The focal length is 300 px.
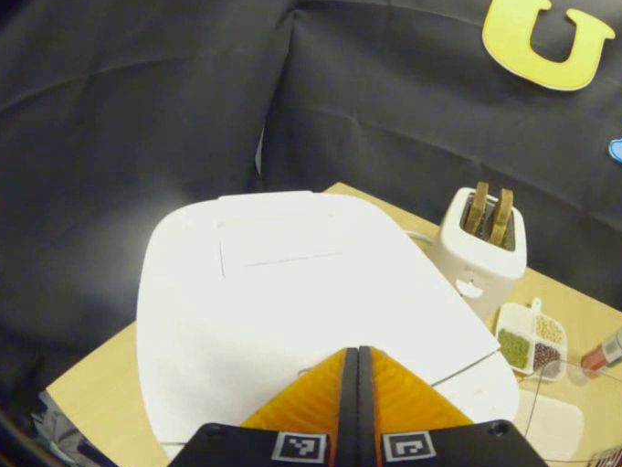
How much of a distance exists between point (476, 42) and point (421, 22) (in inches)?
5.94

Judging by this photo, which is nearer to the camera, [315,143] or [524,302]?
[524,302]

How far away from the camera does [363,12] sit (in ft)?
1.821

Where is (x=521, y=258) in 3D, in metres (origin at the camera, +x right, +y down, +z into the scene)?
(0.305, 0.044, 0.343)

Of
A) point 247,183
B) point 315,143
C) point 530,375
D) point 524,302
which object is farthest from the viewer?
point 247,183

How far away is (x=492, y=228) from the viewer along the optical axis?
38.7 cm

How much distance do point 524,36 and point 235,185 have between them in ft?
3.221

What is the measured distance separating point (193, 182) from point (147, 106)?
298 millimetres

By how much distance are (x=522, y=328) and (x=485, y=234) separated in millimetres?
250

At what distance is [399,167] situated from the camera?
77.4 cm

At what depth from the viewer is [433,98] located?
2.021ft

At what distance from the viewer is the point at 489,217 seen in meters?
0.421

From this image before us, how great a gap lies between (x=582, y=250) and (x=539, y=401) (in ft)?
1.953

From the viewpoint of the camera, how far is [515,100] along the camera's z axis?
50.7cm

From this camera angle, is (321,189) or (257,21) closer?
(257,21)

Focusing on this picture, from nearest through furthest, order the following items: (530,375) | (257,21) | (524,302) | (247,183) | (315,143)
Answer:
(530,375) < (524,302) < (257,21) < (315,143) < (247,183)

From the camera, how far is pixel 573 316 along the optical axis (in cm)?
44.1

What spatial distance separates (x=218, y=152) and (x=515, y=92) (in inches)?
32.70

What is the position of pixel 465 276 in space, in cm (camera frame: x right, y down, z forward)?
(21.3, 7.1, 36.2)

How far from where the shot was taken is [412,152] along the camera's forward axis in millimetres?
730

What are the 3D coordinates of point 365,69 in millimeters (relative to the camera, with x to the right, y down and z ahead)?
(129, -496, 655)

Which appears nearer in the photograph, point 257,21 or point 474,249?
point 474,249

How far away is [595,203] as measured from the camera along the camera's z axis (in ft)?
1.643
